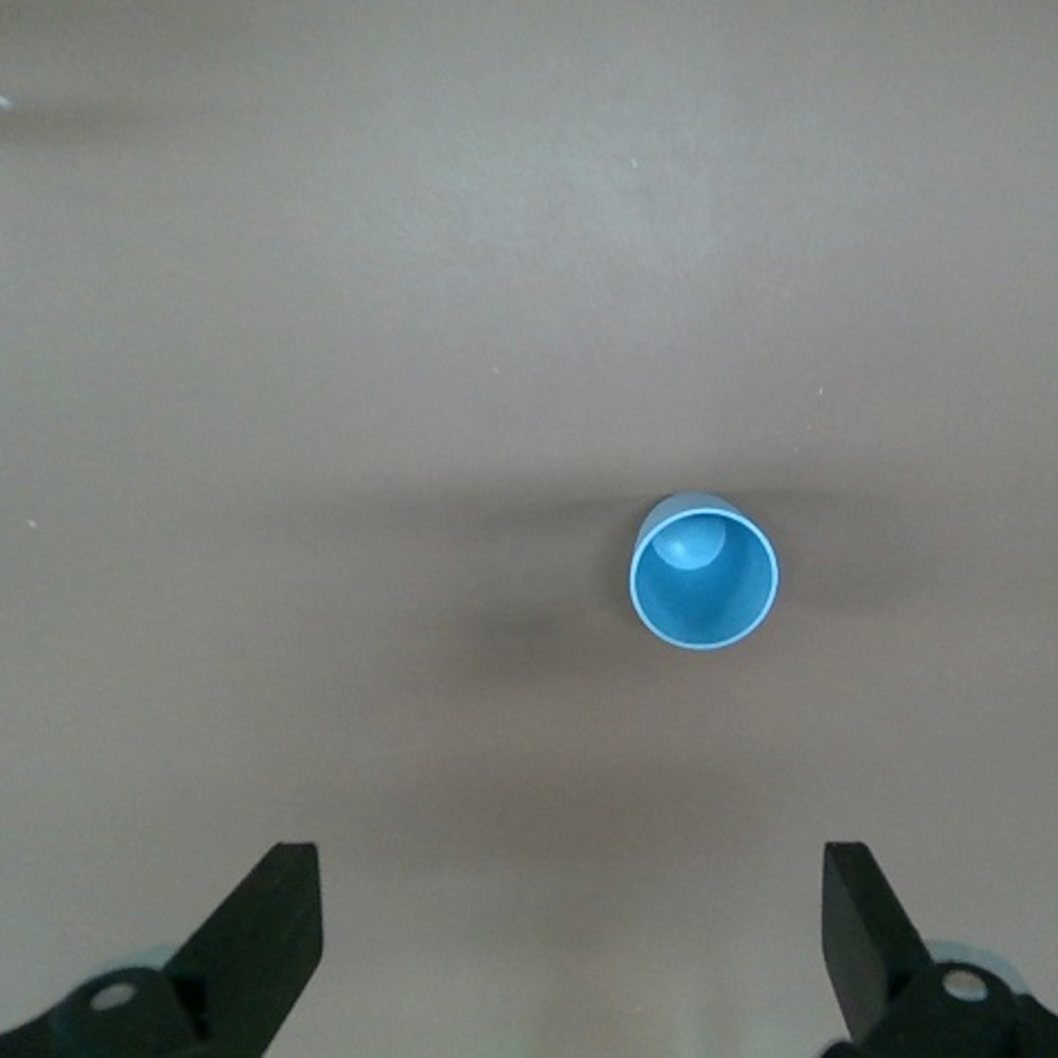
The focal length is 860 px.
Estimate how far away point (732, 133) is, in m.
0.477
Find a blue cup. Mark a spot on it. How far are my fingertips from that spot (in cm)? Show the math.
Where the fingertips would meet: at (574, 861), depth ~ 16.4 cm
Blue cup: at (702, 560), depth ~ 53.8 cm
Ahead = object depth - fingertip depth = 53.8 - 16.4 = 37.4 cm
Right of the fingertips ~ 5.6 cm
Down from the fingertips ~ -4.8 cm
Distance = sqrt(ahead**2 + right**2 + down**2) = sqrt(37.4**2 + 5.6**2 + (-4.8)**2) = 38.1 cm
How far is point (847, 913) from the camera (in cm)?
13.2
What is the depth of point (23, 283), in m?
0.486
